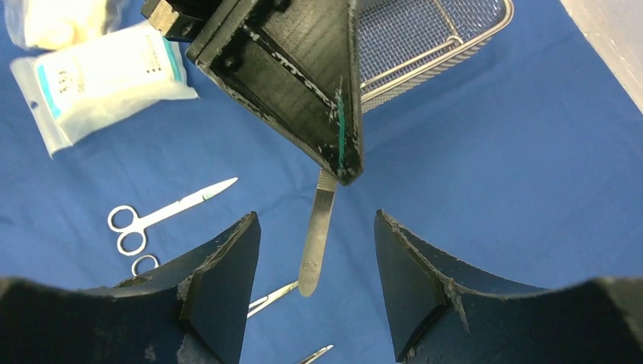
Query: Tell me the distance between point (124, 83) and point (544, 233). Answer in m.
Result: Just about 0.466 meters.
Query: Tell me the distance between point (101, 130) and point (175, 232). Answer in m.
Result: Just about 0.135 meters.
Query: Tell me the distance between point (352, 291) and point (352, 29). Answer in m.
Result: Just about 0.274 meters.
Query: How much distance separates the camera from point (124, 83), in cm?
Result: Maybe 31.5 centimeters.
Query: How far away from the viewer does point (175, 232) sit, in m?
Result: About 0.334 meters from the camera.
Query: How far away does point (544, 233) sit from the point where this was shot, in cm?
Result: It's about 36.1 centimeters away.
